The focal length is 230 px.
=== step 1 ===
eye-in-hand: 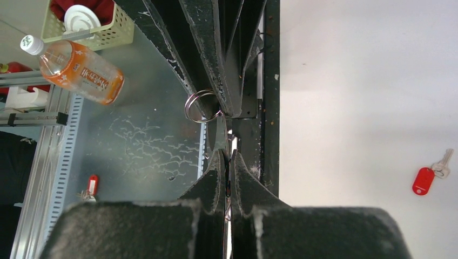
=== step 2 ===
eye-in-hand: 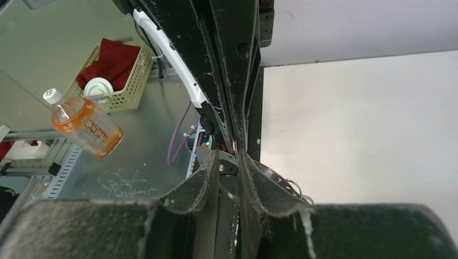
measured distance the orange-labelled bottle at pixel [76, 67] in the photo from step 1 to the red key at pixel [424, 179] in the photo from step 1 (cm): 66.0
